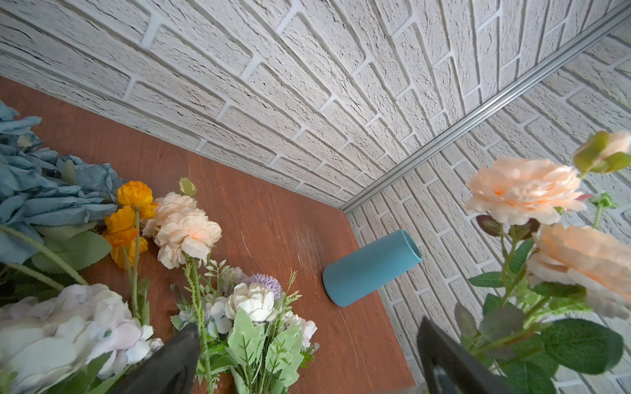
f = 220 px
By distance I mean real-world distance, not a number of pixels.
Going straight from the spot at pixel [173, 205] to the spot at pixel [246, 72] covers 9.8 inches.
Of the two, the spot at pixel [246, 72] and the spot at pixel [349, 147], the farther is the spot at pixel [349, 147].
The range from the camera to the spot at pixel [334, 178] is 29.1 inches.
